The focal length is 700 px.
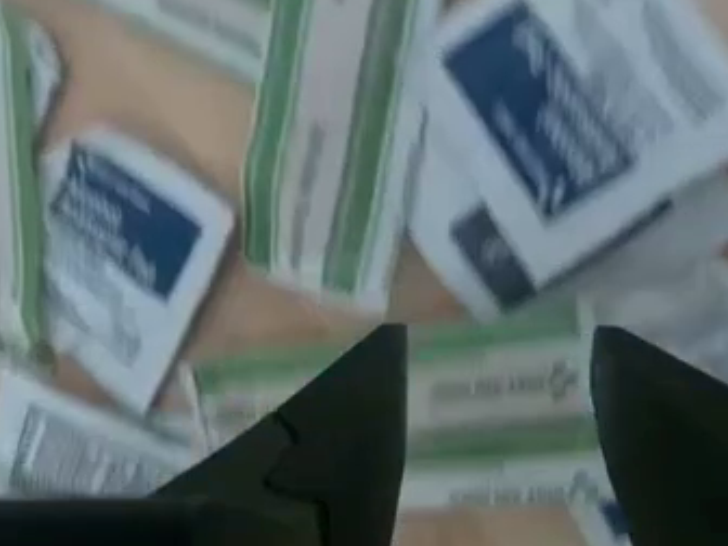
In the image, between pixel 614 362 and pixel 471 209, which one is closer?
pixel 614 362

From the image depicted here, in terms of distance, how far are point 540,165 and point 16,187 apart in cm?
11.5

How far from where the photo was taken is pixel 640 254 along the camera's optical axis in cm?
12.1

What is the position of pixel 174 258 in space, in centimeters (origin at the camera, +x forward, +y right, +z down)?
(15.1, -3.9, -0.3)

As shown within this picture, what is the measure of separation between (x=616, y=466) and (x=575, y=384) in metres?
0.035

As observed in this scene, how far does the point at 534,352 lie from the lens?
0.424 ft

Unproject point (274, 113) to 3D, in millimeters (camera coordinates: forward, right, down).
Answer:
(142, -18, -32)

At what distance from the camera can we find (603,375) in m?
0.098

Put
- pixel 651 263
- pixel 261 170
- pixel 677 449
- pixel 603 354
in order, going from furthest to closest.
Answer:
pixel 261 170, pixel 651 263, pixel 603 354, pixel 677 449

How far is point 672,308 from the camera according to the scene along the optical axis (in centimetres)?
12.0

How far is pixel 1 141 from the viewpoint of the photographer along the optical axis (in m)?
0.163

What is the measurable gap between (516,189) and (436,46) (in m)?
0.031

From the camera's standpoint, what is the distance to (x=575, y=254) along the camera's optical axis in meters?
0.123

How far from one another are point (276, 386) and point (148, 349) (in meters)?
0.030

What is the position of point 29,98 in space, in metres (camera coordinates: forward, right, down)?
(0.160, -0.072, -0.038)

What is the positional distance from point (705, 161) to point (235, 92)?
0.091 m

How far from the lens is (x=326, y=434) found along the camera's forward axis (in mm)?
72

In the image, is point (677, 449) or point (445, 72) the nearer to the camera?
point (677, 449)

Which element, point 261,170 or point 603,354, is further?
point 261,170

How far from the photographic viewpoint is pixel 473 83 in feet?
0.418

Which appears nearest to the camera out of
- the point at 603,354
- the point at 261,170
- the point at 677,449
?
the point at 677,449

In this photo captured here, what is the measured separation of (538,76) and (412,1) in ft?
0.092

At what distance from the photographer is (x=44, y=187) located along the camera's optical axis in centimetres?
16.1
